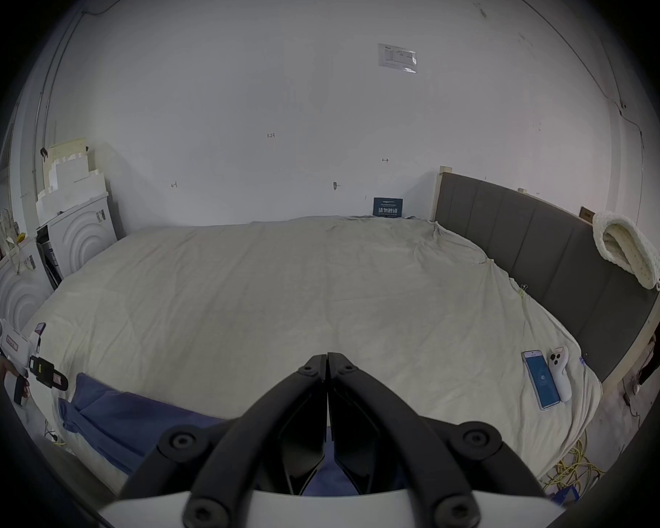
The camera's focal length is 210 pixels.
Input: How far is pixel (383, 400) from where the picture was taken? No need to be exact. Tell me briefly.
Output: Approximately 62 mm.
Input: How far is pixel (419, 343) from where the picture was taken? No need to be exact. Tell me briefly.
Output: Approximately 377 mm.
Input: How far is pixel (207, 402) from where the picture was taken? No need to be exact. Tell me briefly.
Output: Approximately 257 mm.
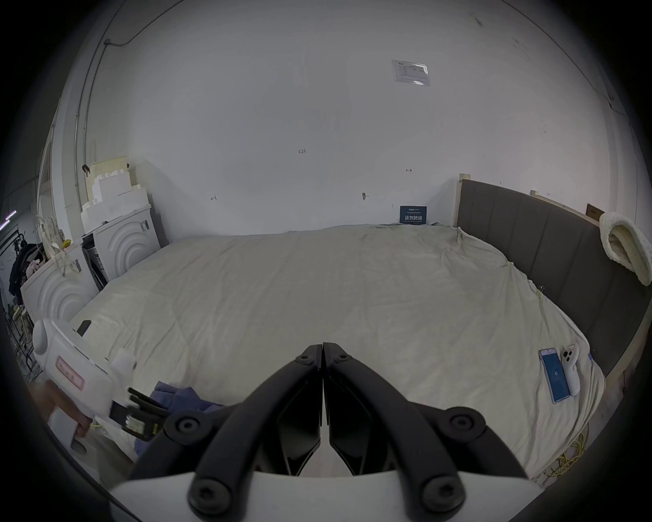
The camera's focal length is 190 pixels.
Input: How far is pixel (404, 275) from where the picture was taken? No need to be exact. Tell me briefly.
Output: Approximately 595 mm.
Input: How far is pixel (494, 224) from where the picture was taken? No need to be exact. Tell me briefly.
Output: Approximately 630 mm.
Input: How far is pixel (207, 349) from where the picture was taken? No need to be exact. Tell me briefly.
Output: Approximately 374 mm.
